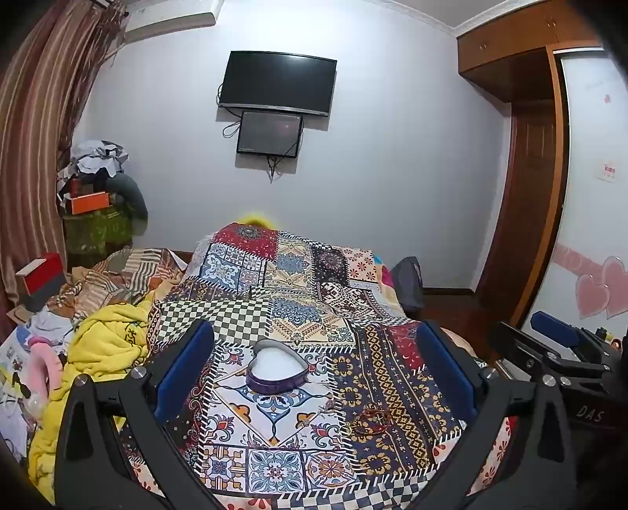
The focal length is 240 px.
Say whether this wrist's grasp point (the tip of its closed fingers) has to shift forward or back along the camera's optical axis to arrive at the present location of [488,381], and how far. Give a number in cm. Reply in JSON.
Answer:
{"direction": "back", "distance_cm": 6.9}

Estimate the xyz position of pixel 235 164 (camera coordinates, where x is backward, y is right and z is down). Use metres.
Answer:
(-1.483, -0.535, -0.592)

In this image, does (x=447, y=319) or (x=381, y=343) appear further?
(x=447, y=319)

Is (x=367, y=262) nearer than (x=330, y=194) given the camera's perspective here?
Yes

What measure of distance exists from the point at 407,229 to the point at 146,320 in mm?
1776

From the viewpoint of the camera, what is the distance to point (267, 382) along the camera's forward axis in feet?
1.031

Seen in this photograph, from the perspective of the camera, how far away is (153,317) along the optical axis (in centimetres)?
47.1

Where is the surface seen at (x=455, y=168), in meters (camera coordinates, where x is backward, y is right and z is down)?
(-1.645, 1.154, -0.692)

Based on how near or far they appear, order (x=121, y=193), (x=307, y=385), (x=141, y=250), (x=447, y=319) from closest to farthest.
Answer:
(x=307, y=385) < (x=141, y=250) < (x=121, y=193) < (x=447, y=319)

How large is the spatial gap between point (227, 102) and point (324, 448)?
5.583 ft

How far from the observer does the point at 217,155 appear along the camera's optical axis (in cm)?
144.1

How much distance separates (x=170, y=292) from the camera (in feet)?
2.063

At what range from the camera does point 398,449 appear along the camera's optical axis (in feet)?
0.769

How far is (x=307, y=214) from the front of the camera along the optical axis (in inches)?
65.58

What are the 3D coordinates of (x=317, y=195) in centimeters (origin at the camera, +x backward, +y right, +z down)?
(-162.6, 1.9, -39.2)

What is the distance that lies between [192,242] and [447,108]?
2.258 m

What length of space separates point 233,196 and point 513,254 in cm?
226.4

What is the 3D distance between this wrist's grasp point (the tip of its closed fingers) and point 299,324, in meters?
0.362

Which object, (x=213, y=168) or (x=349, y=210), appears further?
(x=349, y=210)

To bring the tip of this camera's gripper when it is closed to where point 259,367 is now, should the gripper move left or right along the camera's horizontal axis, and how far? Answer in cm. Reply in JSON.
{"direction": "left", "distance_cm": 8.9}

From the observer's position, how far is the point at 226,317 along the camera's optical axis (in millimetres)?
451

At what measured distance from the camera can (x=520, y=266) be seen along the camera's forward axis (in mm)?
1410

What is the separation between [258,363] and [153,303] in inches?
14.19

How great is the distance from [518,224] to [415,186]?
3.333ft

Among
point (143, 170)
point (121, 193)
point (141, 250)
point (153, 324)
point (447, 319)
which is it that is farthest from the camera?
point (447, 319)

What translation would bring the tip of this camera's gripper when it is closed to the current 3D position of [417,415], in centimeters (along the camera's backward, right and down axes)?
(-15.6, 15.8, 21.7)

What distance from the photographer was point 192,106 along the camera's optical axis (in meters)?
1.285
